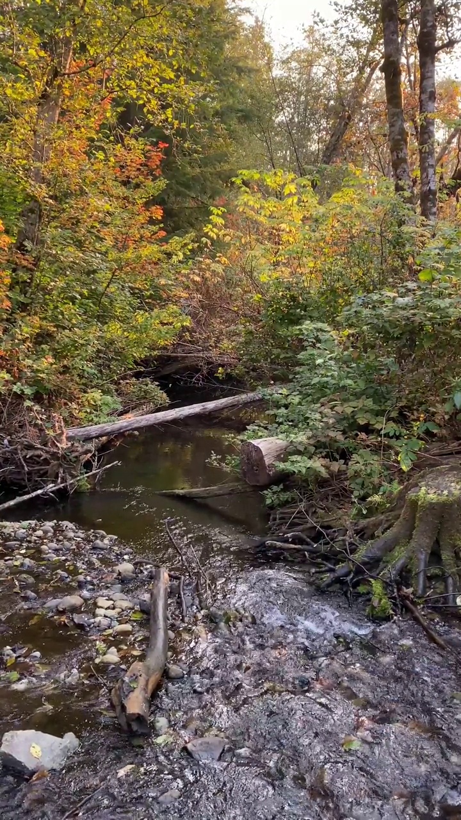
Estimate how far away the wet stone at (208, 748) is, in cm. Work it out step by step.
Endpoints: (185, 747), (224, 747)
Real span ≈ 23.2 cm
Apparent span = 224 - 185 = 39 px
Focal length ≈ 480 px
Depth = focal length * real span / apparent span = 480 * 23.2 / 39 = 285.5 cm
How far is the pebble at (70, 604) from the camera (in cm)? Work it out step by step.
Endpoints: (57, 606), (84, 601)
Real span ≈ 24.8 cm
Apparent span = sqrt((84 - 57)^2 + (606 - 601)^2) = 27 px
Depth = focal length * real span / apparent span = 480 * 24.8 / 27 = 440.9 cm
